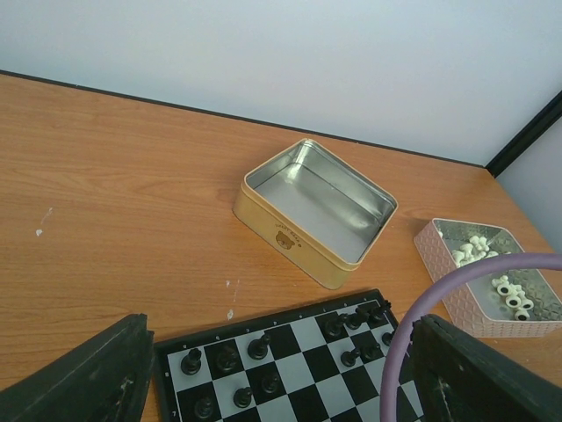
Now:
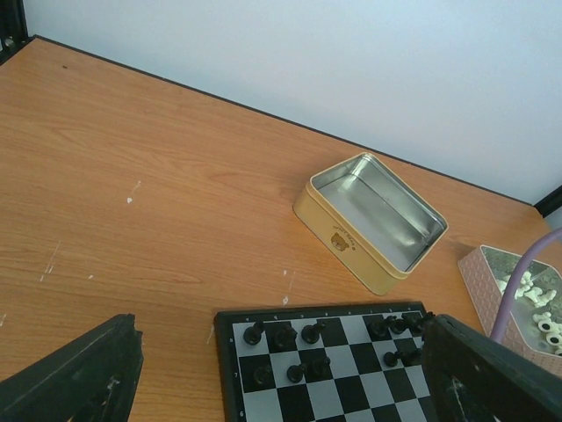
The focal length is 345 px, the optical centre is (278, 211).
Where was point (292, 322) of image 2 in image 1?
[237, 339]
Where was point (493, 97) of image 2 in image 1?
[430, 63]
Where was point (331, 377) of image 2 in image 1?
[284, 393]
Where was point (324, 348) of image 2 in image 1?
[274, 361]
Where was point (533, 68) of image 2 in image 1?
[464, 29]
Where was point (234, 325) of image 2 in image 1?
[170, 356]
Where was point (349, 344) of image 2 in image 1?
[302, 351]
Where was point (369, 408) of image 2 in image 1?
[328, 418]
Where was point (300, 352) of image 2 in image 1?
[248, 371]
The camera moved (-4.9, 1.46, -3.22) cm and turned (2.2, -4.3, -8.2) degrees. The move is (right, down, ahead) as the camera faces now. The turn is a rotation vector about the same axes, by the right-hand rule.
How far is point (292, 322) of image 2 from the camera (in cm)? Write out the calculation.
In image 1: (237, 339)
Lens distortion: small
Corrected for the turn = (237, 339) rotated by (-2.2, 4.3, 8.2) degrees = (244, 348)
Disparity in x = 244 - 292 = -48 px
Pixels from centre = 244 - 278 = -34 px
Depth = (focal length * move right - pixels from centre * move ahead) / disparity = (345 * (-4.9) - (-34) * (-3.22)) / (-48) = (-1690.5 - 109.48) / (-48) = -1799.98 / (-48) = 37.5 cm
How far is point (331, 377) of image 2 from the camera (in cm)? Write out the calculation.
In image 1: (284, 393)
Lens distortion: small
Corrected for the turn = (284, 393) rotated by (-2.2, 4.3, 8.2) degrees = (283, 411)
Disparity in x = 283 - 331 = -48 px
Pixels from centre = 283 - 278 = 5 px
Depth = (focal length * move right - pixels from centre * move ahead) / disparity = (345 * (-4.9) - 5 * (-3.22)) / (-48) = (-1690.5 - (-16.1)) / (-48) = -1674.4 / (-48) = 34.9 cm
